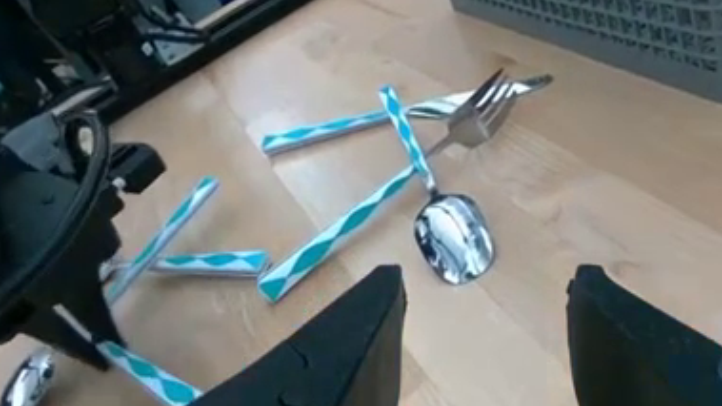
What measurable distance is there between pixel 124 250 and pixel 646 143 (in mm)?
380

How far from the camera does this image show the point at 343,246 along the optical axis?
0.371m

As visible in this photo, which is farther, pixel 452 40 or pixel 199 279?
pixel 452 40

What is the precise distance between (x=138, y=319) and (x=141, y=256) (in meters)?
0.042

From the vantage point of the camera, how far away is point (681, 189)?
283mm

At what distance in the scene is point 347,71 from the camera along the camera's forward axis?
0.551 m

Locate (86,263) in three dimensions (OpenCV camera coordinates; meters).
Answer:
(-0.146, 0.033, 0.350)

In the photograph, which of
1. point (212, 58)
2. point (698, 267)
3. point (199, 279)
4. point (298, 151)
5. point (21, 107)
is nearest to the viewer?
point (698, 267)

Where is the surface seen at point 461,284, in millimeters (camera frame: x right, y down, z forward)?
(51, 41, 304)

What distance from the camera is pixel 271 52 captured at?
0.676 meters

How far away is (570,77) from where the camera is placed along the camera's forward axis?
39.3cm

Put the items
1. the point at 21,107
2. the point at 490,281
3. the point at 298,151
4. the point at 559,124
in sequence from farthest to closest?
the point at 21,107
the point at 298,151
the point at 559,124
the point at 490,281

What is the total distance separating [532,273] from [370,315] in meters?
0.222

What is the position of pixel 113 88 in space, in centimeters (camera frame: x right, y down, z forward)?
(-28.3, -13.3, 74.0)

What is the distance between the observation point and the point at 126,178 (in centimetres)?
36.6

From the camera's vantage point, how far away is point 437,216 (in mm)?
322

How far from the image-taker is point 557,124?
0.363m

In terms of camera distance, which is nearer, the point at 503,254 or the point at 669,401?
the point at 669,401

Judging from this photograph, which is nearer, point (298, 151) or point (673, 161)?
point (673, 161)

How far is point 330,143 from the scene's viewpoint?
0.469m

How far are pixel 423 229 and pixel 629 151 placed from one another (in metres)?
0.119

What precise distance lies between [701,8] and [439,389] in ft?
0.729

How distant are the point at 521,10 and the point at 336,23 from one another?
10.10 inches
